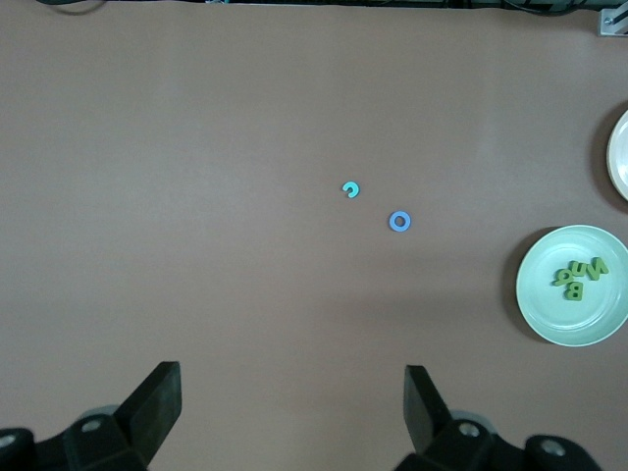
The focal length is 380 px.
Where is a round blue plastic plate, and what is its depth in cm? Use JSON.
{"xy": [570, 323], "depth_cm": 63.2}
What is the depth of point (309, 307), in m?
0.626
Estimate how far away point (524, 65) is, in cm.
61.7
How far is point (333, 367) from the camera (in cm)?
63.2
